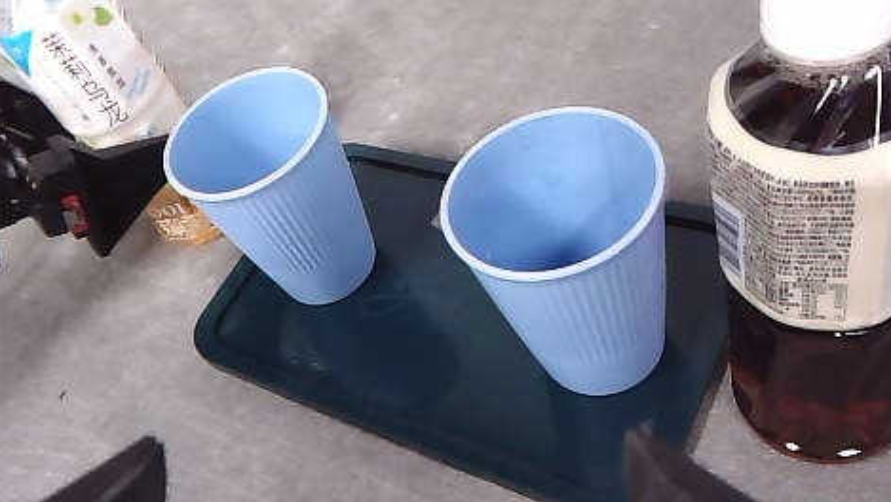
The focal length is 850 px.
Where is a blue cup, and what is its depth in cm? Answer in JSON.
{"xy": [553, 206], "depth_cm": 36.7}
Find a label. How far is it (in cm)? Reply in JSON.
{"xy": [831, 238], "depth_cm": 23.0}
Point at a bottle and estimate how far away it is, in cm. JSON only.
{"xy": [836, 115], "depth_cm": 21.1}
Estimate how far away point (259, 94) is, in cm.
42.3
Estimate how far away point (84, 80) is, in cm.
44.1
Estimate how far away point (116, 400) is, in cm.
47.3
